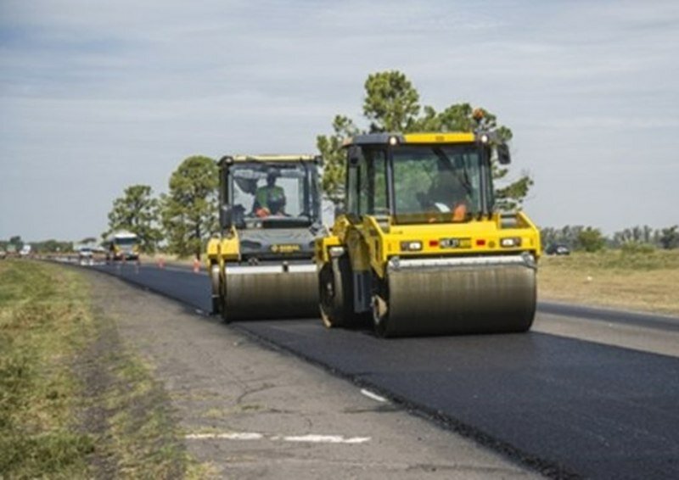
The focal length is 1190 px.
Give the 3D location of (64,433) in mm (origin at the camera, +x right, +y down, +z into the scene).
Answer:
(-2110, 1491, 9125)

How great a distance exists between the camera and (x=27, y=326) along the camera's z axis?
70.7ft

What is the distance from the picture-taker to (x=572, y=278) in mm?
41219

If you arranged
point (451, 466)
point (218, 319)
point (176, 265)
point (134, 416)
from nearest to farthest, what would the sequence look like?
point (451, 466)
point (134, 416)
point (218, 319)
point (176, 265)

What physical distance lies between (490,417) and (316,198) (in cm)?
1299

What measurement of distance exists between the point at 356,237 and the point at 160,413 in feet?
25.2

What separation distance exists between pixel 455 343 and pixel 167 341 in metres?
4.67

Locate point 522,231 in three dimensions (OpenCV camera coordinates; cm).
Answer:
(240, -11, 1561)

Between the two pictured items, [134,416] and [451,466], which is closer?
[451,466]

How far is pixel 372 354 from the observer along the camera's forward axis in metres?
14.2

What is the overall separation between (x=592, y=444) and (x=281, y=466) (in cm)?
210

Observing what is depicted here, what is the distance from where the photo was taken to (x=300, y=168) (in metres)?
21.9

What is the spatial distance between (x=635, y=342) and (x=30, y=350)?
8254 mm

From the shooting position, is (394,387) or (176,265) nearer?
(394,387)

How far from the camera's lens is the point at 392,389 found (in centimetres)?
1095

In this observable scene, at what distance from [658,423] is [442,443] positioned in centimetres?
166

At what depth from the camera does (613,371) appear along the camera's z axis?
11.8 m

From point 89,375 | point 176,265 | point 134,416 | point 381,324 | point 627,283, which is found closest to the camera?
point 134,416

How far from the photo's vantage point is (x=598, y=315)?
823 inches

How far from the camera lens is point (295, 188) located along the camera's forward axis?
21922mm

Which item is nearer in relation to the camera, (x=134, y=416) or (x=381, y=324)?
(x=134, y=416)

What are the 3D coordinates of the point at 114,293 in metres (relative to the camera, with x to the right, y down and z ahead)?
(-6.83, 1.61, 35.97)

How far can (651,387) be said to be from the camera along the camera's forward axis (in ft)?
34.3
